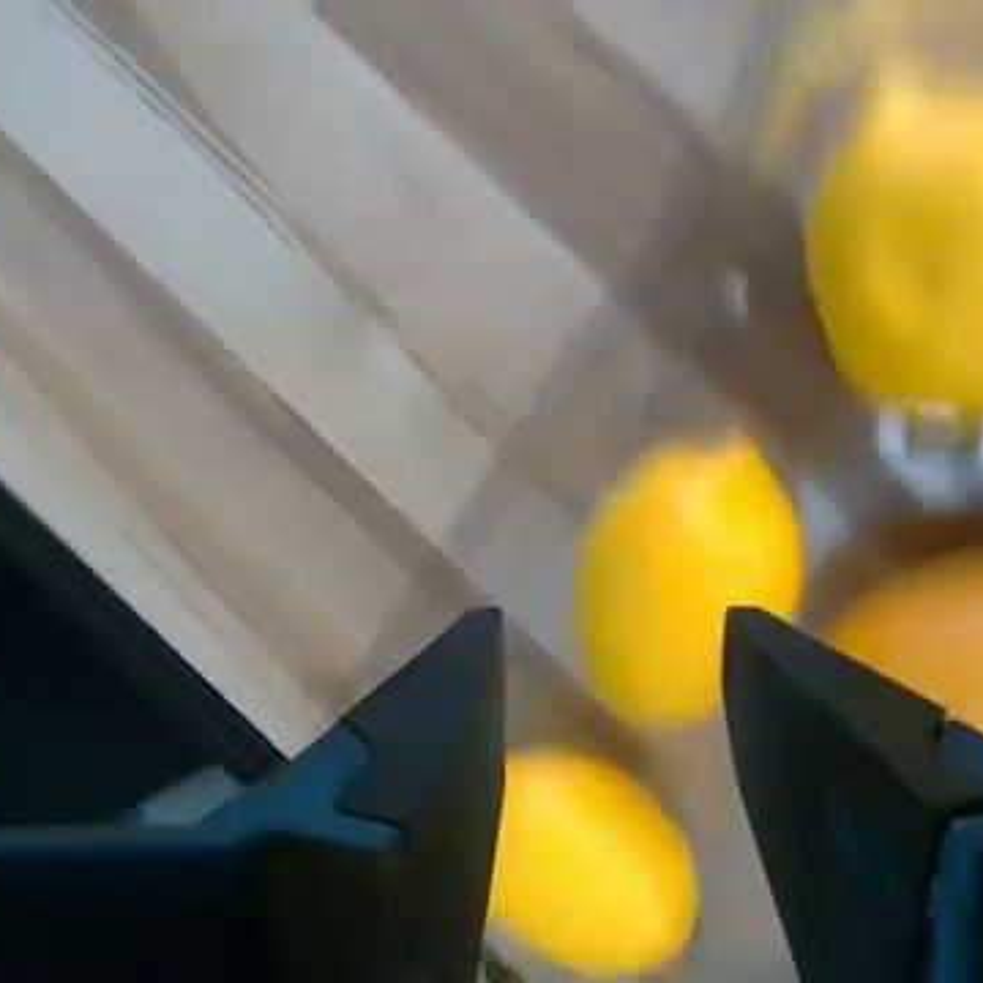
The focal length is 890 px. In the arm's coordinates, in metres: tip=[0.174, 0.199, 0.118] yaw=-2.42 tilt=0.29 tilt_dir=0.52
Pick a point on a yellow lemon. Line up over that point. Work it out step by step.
Yellow lemon: pixel (689, 550)
Going straight down, the gripper lands at: (715, 454)
Error right in the picture ≈ -0.003 m
Error up in the picture ≈ -0.019 m
Picture right, in the arm's axes = (cos(yaw), sin(yaw)) = (cos(-2.42), sin(-2.42)) = (-0.751, -0.661)
Picture up, in the arm's axes = (-sin(yaw), cos(yaw)) = (0.661, -0.751)
Move = error right × picture right + error up × picture up = -0.003 × (-0.751, -0.661) + (-0.019) × (0.661, -0.751) = (-0.010, 0.016) m
Goal = tip + move = (0.174, 0.199) + (-0.010, 0.016) = (0.164, 0.215) m
Distance to move = √((-0.010)² + 0.016²) = 0.019 m
Already lined up (within 0.02 m)? 0.019 < 0.02, so yes
